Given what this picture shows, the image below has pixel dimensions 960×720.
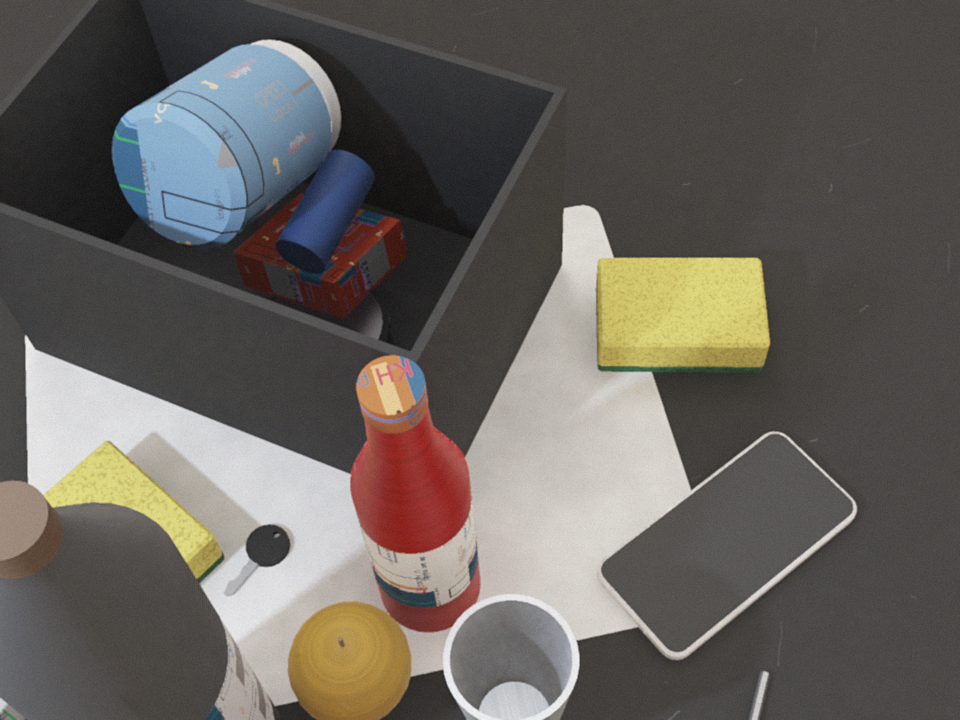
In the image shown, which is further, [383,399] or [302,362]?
[302,362]

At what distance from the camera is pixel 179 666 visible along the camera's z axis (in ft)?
1.641

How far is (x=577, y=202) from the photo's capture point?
88.8cm

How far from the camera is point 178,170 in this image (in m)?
0.691

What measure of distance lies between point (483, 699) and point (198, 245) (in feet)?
0.995

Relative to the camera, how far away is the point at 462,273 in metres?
0.650

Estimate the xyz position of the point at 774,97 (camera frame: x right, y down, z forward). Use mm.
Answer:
(219, -196, 933)

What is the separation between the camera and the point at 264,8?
0.762 metres

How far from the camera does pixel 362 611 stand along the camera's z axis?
2.216 ft

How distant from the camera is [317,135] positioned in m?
0.745

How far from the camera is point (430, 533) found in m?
0.611

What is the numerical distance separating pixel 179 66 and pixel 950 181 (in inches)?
21.36

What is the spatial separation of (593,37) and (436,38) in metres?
0.122

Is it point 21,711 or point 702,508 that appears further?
point 702,508

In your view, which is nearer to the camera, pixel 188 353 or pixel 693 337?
pixel 188 353

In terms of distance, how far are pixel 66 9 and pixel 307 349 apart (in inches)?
20.15

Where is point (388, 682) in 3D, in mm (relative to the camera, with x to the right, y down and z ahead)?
(-48, 170, 661)
